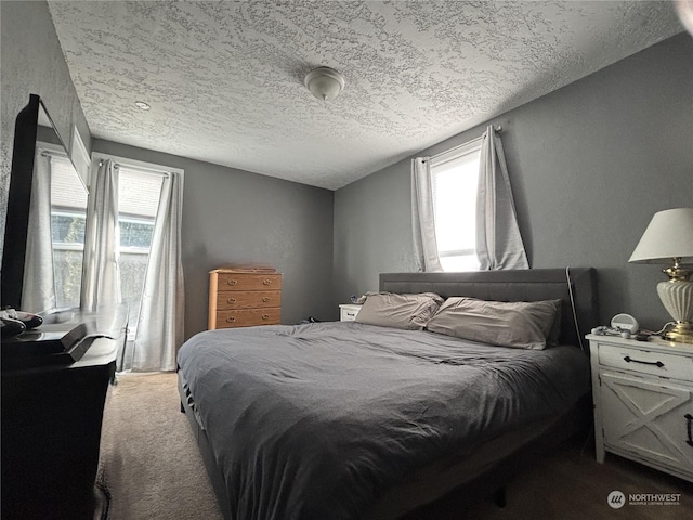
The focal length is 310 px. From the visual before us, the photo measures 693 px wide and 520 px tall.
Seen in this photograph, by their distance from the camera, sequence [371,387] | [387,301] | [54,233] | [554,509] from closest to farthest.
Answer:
1. [371,387]
2. [554,509]
3. [54,233]
4. [387,301]

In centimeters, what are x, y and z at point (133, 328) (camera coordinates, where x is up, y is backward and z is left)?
(-76, -341, 235)

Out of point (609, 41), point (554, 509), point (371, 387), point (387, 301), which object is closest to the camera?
point (371, 387)

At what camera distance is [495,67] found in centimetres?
212

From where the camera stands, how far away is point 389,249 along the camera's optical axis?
153 inches

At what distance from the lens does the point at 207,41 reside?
190cm

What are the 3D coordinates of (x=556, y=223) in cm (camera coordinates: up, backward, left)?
(28, -234, -159)

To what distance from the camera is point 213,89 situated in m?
2.37

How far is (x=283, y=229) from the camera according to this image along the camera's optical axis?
4.45m

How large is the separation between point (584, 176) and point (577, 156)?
16cm

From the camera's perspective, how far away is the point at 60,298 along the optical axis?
172 centimetres

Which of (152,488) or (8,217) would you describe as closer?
(8,217)

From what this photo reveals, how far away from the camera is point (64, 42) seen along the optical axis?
6.26 feet

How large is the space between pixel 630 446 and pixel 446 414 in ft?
4.39

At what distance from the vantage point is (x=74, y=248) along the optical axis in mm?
1950

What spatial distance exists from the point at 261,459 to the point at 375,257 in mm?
3343

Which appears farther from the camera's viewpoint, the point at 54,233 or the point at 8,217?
the point at 54,233

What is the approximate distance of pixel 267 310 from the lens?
3738 mm

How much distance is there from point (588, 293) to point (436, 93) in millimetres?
1801

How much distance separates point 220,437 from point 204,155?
3.40 meters

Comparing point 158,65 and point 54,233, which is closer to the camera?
point 54,233

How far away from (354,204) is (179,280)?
2487mm

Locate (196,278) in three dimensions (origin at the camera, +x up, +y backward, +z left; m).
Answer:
(-0.23, -3.74, 1.82)
